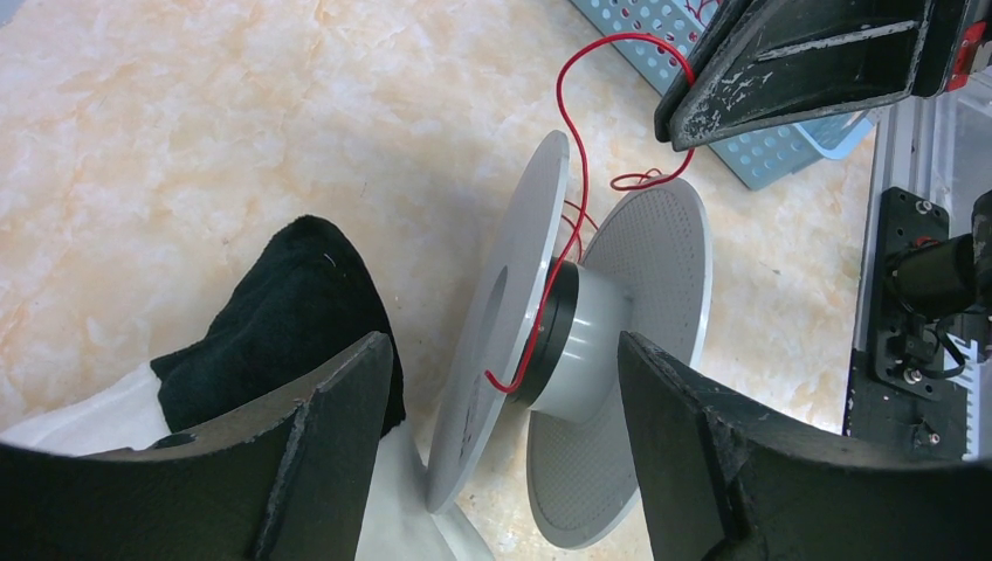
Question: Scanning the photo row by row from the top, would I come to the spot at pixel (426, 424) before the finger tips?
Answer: no

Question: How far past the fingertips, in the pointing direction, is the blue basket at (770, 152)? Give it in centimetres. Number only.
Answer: 26.8

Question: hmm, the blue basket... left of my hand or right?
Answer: right

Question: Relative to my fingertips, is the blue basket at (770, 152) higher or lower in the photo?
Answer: higher

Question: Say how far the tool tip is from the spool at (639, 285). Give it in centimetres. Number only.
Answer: 11.9

